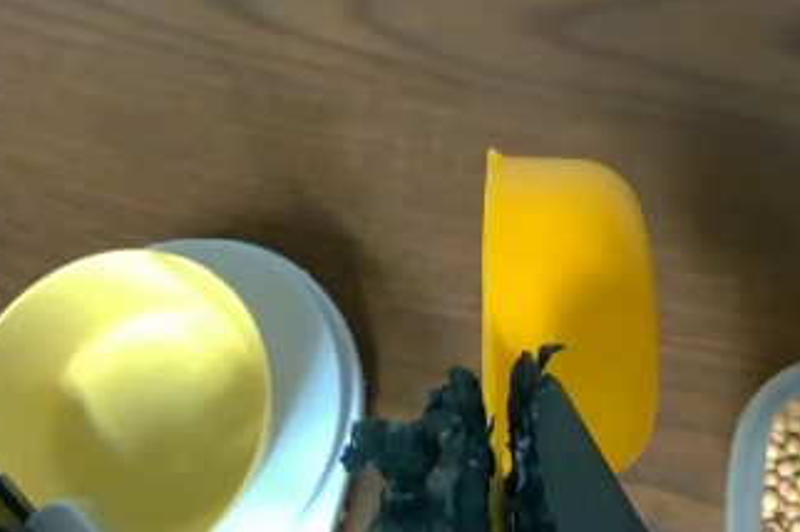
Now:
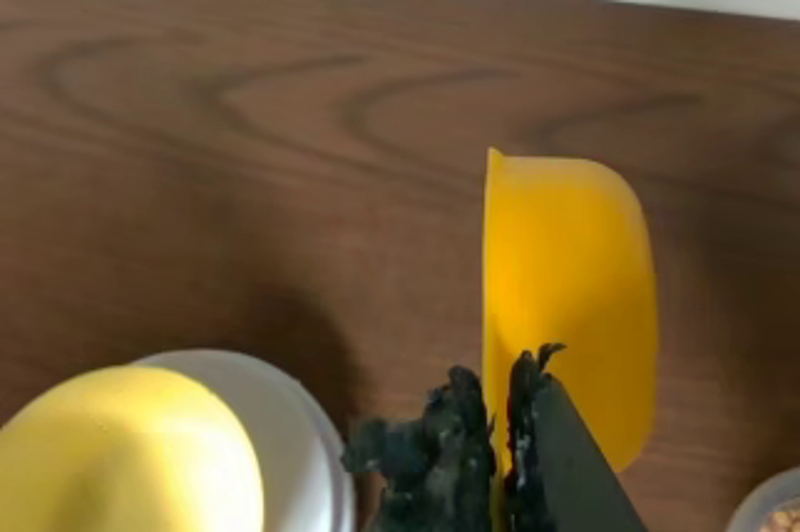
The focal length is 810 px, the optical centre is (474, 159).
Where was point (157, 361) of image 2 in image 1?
[161, 249]
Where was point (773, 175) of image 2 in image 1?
[797, 69]
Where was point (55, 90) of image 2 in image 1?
out of view
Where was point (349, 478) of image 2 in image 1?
[356, 365]
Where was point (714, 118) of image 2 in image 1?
[737, 9]
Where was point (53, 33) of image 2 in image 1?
out of view
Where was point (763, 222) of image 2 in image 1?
[785, 117]
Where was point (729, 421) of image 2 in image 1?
[742, 315]
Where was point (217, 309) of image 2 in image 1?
[222, 200]
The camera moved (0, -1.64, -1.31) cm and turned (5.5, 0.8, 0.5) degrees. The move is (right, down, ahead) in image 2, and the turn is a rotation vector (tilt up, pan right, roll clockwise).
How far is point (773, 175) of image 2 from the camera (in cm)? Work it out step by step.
In image 1: (797, 69)
Lens distortion: small
With the camera's turn undone = (797, 69) rotated by (-5.5, -0.8, -0.5) degrees = (782, 145)
Parallax in y = 145 - 175 = -30 px
Pixels from centre = 145 - 159 = -14 px
Depth = (focal length * move down - pixels from centre * move ahead) / parallax = (810 * (-1.64) - (-14) * (-1.31)) / (-30) = (-1328.4 - 18.34) / (-30) = -1346.74 / (-30) = 44.9 cm
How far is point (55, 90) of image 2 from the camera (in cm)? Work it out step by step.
In image 1: out of view, so can't triangulate
Depth ≈ 49.5 cm
